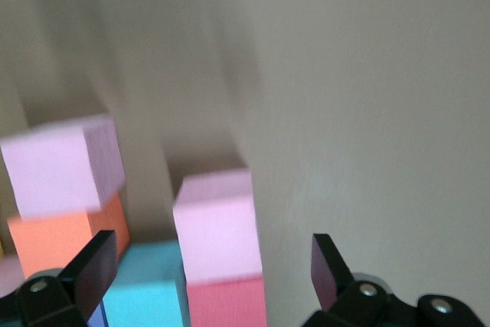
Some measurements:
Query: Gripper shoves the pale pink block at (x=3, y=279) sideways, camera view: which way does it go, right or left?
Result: Left.
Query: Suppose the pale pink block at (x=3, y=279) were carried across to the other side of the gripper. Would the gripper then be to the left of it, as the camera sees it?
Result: Yes.
